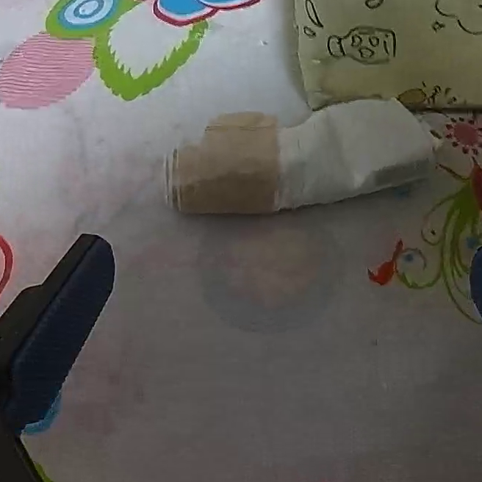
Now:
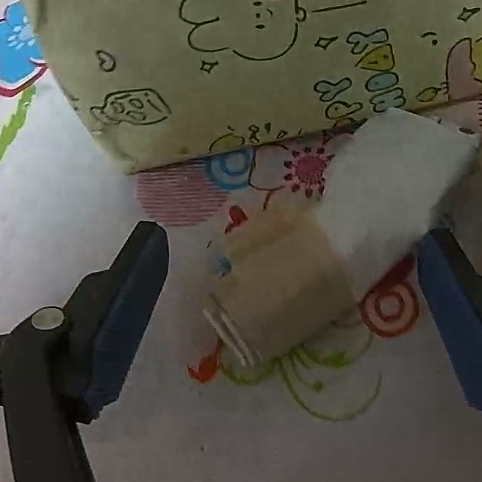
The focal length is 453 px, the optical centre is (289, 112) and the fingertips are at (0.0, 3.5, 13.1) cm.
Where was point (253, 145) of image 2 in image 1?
[425, 104]
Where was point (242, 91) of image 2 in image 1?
[446, 54]
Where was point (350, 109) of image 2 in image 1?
out of view
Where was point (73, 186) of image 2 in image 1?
[256, 111]
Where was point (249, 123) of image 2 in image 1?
[436, 84]
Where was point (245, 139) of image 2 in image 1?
[426, 98]
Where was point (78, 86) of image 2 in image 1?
[335, 13]
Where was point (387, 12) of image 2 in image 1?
out of view
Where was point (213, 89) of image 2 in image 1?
[430, 46]
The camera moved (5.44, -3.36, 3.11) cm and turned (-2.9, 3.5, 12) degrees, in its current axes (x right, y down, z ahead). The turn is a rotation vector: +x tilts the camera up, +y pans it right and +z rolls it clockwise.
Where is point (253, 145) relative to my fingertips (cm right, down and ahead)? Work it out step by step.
Match in image 1: (425, 104)
Lens distortion: small
Corrected for the turn = (425, 104) rotated by (2.9, -3.5, -12) degrees = (389, 57)
Shift in x = 389 − 253 = 136 px
Pixels from centre = 389 − 289 = 100 px
Depth = (focal length × move right − pixels from centre × move ahead) / shift = (453 × 5.44 − 100 × 3.11) / 136 = (2464.32 − 311) / 136 = 2153.32 / 136 = 15.8 cm
Right of the camera = (x − centre x) × depth / focal length = (253 − 289) × 15.8 / 453 = -1.3 cm
Down from the camera = (y − centre y) × depth / focal length = (145 − 112) × 15.8 / 453 = 1.2 cm
From the fingertips = (right, down, depth) − fingertips = (-1.3, 1.2, 15.8) − (0.0, 3.5, 13.1) = (-1.3, -2.3, 2.7) cm
Would closing now pinch that exact spot? no
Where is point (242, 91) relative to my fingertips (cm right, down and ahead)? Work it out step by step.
Match in image 1: (446, 54)
Lens distortion: small
Corrected for the turn = (446, 54) rotated by (2.9, -3.5, -12) degrees = (400, 4)
Shift in x = 400 − 242 = 158 px
Pixels from centre = 400 − 289 = 111 px
Depth = (focal length × move right − pixels from centre × move ahead) / shift = (453 × 5.44 − 111 × 3.11) / 158 = (2464.32 − 345.21) / 158 = 2119.11 / 158 = 13.4 cm
Right of the camera = (x − centre x) × depth / focal length = (242 − 289) × 13.4 / 453 = -1.4 cm
Down from the camera = (y − centre y) × depth / focal length = (91 − 112) × 13.4 / 453 = -0.6 cm
From the fingertips = (right, down, depth) − fingertips = (-1.4, -0.6, 13.4) − (0.0, 3.5, 13.1) = (-1.4, -4.1, 0.3) cm
Would closing now pinch that exact spot? no
